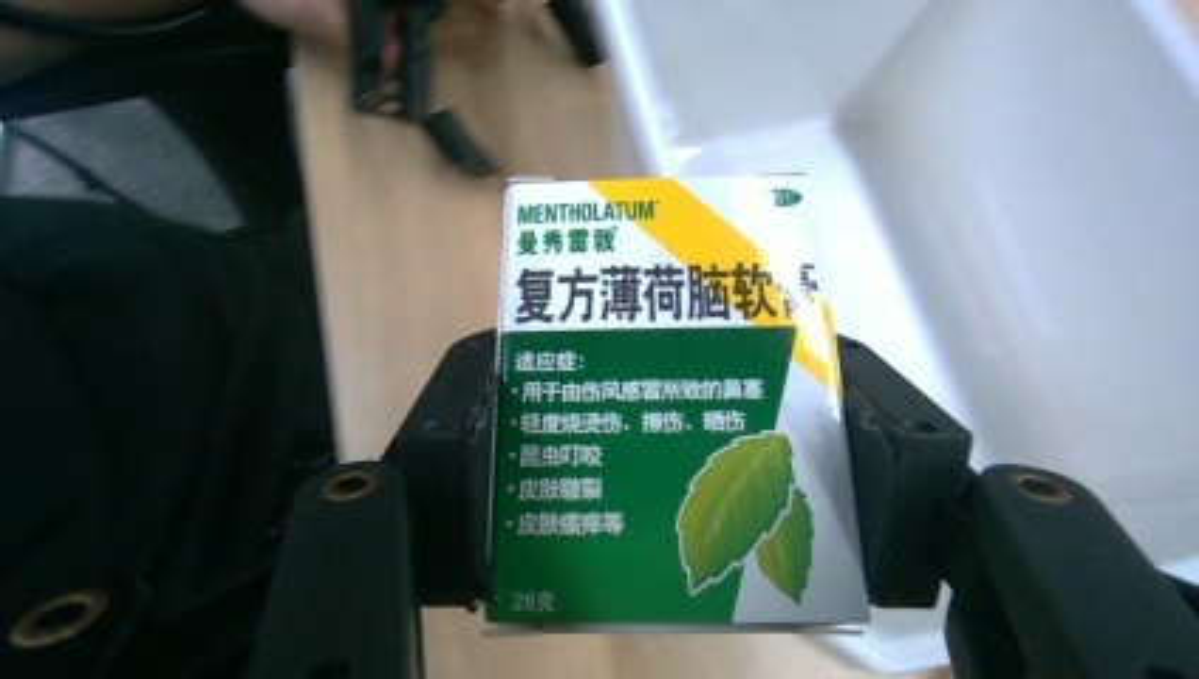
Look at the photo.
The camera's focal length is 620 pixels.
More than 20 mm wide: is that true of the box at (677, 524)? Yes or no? Yes
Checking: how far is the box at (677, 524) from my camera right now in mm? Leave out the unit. 82
